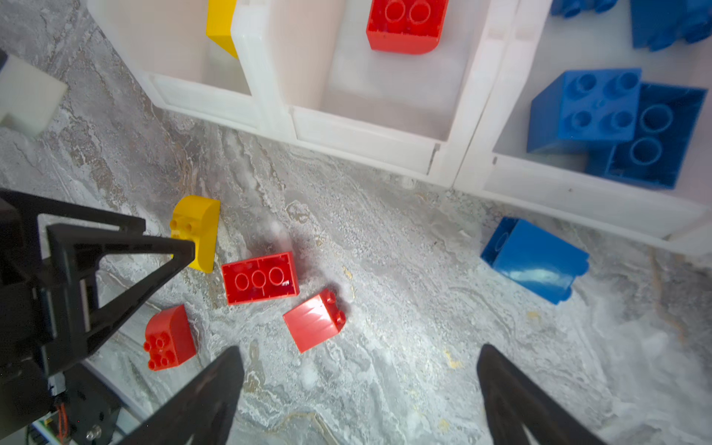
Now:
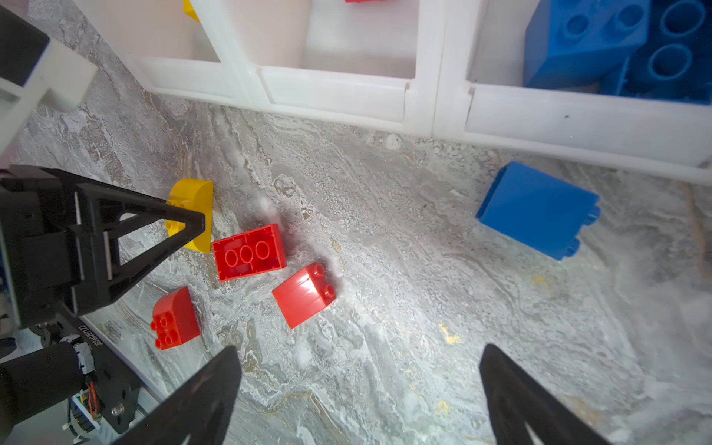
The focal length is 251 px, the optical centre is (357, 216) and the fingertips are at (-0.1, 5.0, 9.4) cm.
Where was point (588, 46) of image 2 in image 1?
[590, 136]
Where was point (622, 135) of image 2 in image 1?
[611, 209]
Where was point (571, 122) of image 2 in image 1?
[573, 195]
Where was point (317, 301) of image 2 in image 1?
[329, 327]
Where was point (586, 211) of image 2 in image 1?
[579, 265]
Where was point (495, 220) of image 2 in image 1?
[504, 268]
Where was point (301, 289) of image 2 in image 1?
[314, 315]
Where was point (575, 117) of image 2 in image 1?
[577, 192]
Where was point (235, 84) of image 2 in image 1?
[263, 118]
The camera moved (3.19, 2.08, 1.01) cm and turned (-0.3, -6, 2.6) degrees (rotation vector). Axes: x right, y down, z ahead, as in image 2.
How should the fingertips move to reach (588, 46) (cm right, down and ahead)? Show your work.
Same point in image 1: (590, 136)
Lens distortion: small
With the camera's turn undone = (590, 136) rotated by (0.3, 6, -2.6) degrees = (640, 113)
Parallax in y = 113 - 46 = 67 px
Pixels from centre = 113 - 216 = -103 px
Depth = (focal length * move down - pixels from centre * move ahead) / parallax = (251 * 2.08 - (-103) * 1.01) / 67 = (522.08 - (-104.03)) / 67 = 626.11 / 67 = 9.3 cm
Right of the camera: about 8.6 cm
Down from the camera: about -6.0 cm
From the fingertips = (right, down, depth) - fingertips = (8.6, -6.0, 9.3) - (-0.1, 5.0, 9.4) = (8.7, -11.0, -0.1) cm
Between the fingers? no
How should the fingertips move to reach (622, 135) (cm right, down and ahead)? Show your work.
Same point in image 1: (611, 209)
Lens distortion: small
With the camera's turn undone = (611, 209) rotated by (0.3, 6, -2.6) degrees = (670, 193)
Parallax in y = 193 - 135 = 58 px
Pixels from centre = 193 - 216 = -23 px
Depth = (focal length * move down - pixels from centre * move ahead) / parallax = (251 * 2.08 - (-23) * 1.01) / 58 = (522.08 - (-23.23)) / 58 = 545.31 / 58 = 9.4 cm
Right of the camera: about 10.0 cm
Down from the camera: about -2.9 cm
From the fingertips = (right, down, depth) - fingertips = (10.0, -2.9, 9.4) - (-0.1, 5.0, 9.4) = (10.1, -7.9, 0.0) cm
Between the fingers? no
